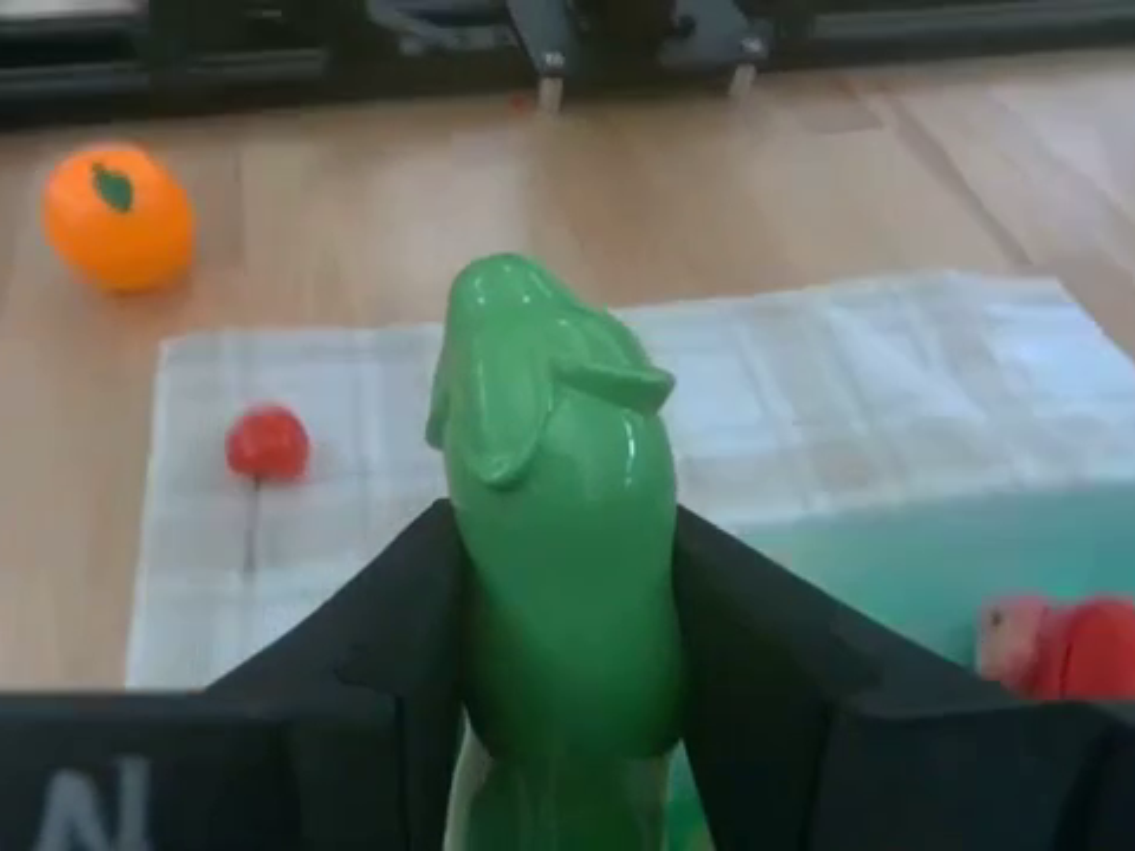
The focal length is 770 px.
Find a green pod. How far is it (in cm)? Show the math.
Pixel: (549, 388)
Opposite edges: (547, 273), (560, 756)
Apparent size = √((560 − 547)² + (756 − 273)²) = 483 px
Real size ≈ 6.1 cm
Depth = focal length × real size ÷ apparent size = 770 × 6.1 ÷ 483 = 9.7 cm
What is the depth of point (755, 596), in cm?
7.4
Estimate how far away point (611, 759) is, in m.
0.088
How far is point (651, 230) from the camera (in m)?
0.340
